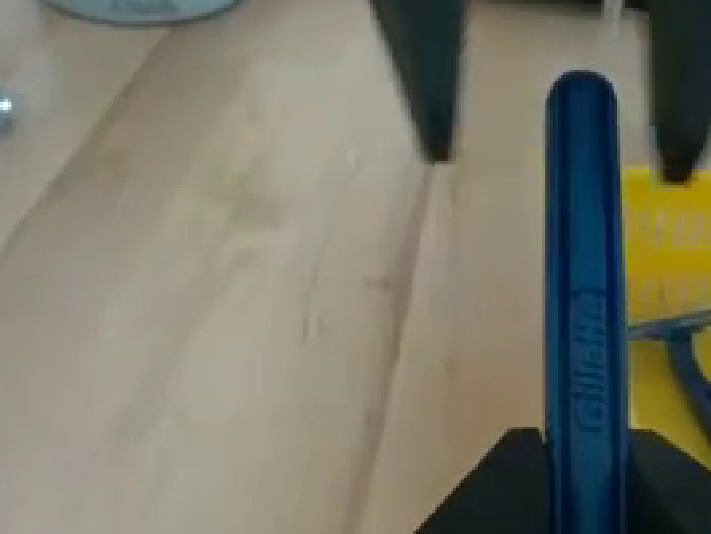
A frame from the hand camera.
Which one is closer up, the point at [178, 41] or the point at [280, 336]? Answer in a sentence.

When the point at [178, 41] and the point at [280, 336] are compared by distance to the camera, the closer is the point at [280, 336].

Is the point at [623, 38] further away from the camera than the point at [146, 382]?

Yes

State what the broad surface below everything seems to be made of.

It seems to be made of light-coloured wood.

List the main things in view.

A blue Gillette handle, a yellow basket with a blue item in it, part of a rounded grey-blue object and black gripper parts are visible over a wooden surface.

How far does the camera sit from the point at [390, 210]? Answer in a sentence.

Measured from the camera, the point at [390, 210] is 337mm away.

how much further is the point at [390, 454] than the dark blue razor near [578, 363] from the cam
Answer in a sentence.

Along the optical axis, the point at [390, 454] is offset behind the dark blue razor near [578, 363] by 152mm.

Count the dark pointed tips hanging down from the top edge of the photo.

Two tips.

